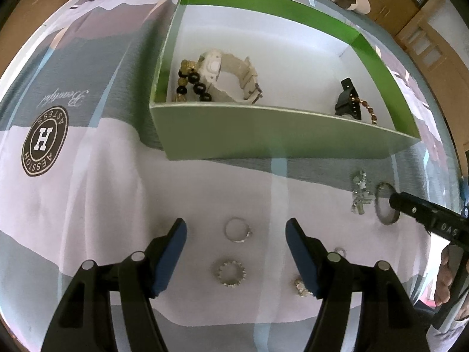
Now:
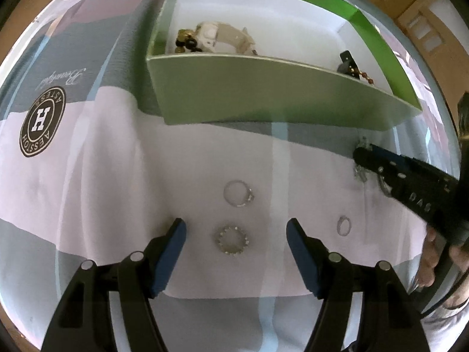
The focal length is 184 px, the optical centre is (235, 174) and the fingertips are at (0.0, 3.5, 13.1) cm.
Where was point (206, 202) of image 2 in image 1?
[206, 238]
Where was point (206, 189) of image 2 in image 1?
[207, 226]
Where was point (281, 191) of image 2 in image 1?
[278, 226]
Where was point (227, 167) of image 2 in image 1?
[227, 204]
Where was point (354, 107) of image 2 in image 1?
[352, 142]
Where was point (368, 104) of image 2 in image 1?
[366, 139]
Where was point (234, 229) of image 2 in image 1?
[233, 263]
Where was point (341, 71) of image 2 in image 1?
[342, 102]
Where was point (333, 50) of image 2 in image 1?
[334, 76]
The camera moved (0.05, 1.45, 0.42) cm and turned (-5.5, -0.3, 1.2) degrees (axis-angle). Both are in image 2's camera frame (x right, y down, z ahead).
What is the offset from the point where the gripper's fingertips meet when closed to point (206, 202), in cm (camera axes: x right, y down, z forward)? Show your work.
In image 1: (206, 238)
Lens distortion: too large to triangulate
Estimated depth ~ 12.6 cm
Right of the camera = (x - centre x) * depth / focal length = (206 - 235) * 12.6 / 184 = -2.0 cm
Down from the camera = (y - centre y) * depth / focal length = (202 - 174) * 12.6 / 184 = 1.9 cm
From the fingertips = (right, down, depth) - fingertips = (-2.0, 1.9, 12.6) - (0.0, 3.5, 13.1) = (-2.0, -1.6, -0.5) cm
Would closing now pinch that exact spot? maybe
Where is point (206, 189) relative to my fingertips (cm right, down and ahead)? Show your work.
In image 1: (207, 226)
Lens distortion: too large to triangulate
Estimated depth ~ 12.8 cm
Right of the camera = (x - centre x) * depth / focal length = (206 - 235) * 12.8 / 184 = -2.0 cm
Down from the camera = (y - centre y) * depth / focal length = (189 - 174) * 12.8 / 184 = 1.0 cm
From the fingertips = (right, down, depth) - fingertips = (-2.0, 1.0, 12.8) - (0.0, 3.5, 13.1) = (-2.0, -2.5, -0.3) cm
Would closing now pinch that exact spot? no
